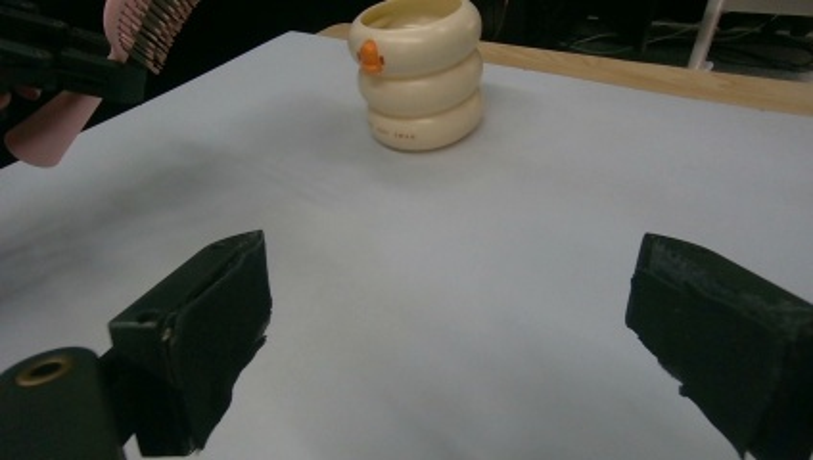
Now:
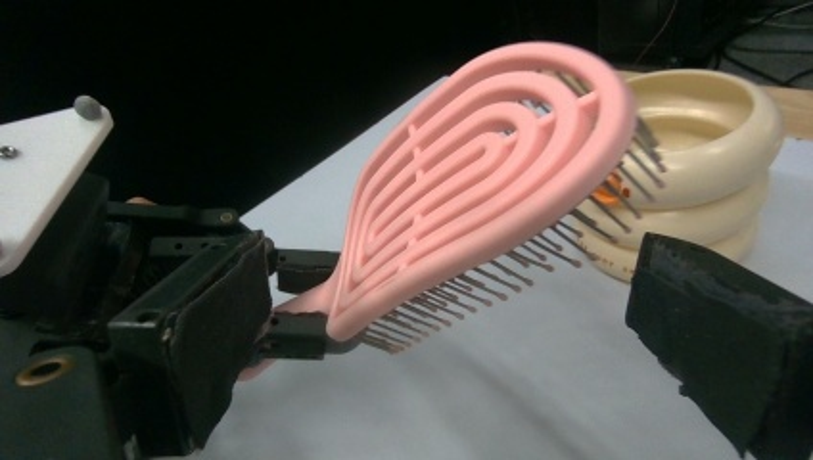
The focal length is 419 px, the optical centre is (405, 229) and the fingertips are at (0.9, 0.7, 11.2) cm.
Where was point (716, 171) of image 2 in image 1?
[439, 43]
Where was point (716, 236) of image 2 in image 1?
[451, 100]
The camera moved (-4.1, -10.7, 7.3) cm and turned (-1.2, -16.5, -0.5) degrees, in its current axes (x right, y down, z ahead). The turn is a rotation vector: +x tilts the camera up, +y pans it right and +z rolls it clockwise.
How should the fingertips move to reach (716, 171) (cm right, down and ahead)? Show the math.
Match in image 1: (439, 43)
Lens distortion: small
With the camera's turn undone = (439, 43) rotated by (1.2, 16.5, 0.5) degrees = (570, 20)
Disparity in y = 20 - 171 = -151 px
Pixels from centre = 20 - 229 = -209 px
Depth = (focal length × move down - pixels from centre × move ahead) / disparity = (419 × (-10.7) - (-209) × 7.3) / (-151) = (-4483.3 - (-1525.7)) / (-151) = -2957.6 / (-151) = 19.6 cm
Right of the camera = (x - centre x) × depth / focal length = (716 - 405) × 19.6 / 419 = 14.5 cm
Down from the camera = (y - centre y) × depth / focal length = (171 - 229) × 19.6 / 419 = -2.7 cm
Offset = (right, down, depth) - fingertips = (14.5, -2.7, 19.6) - (0.9, 0.7, 11.2) = (13.6, -3.4, 8.4) cm
Between the fingers? no
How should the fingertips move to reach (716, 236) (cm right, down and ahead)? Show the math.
Match in image 1: (451, 100)
Lens distortion: small
With the camera's turn undone = (451, 100) rotated by (1.2, 16.5, 0.5) degrees = (583, 81)
Disparity in y = 81 - 236 = -155 px
Pixels from centre = 81 - 229 = -148 px
Depth = (focal length × move down - pixels from centre × move ahead) / disparity = (419 × (-10.7) - (-148) × 7.3) / (-155) = (-4483.3 - (-1080.4)) / (-155) = -3402.9 / (-155) = 22.0 cm
Right of the camera = (x - centre x) × depth / focal length = (716 - 405) × 22.0 / 419 = 16.3 cm
Down from the camera = (y - centre y) × depth / focal length = (236 - 229) × 22.0 / 419 = 0.4 cm
Offset = (right, down, depth) - fingertips = (16.3, 0.4, 22.0) - (0.9, 0.7, 11.2) = (15.4, -0.3, 10.8) cm
Between the fingers? no
